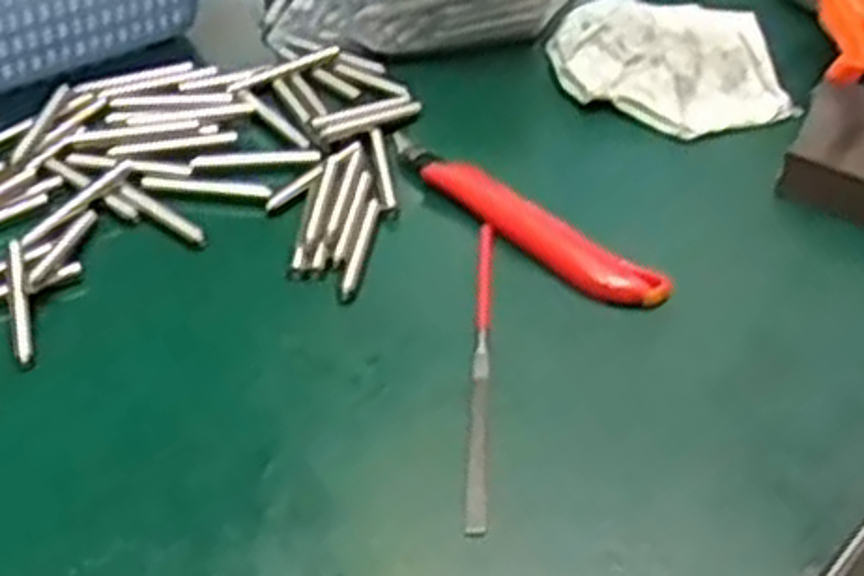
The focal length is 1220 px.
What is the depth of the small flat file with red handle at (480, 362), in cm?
48.3
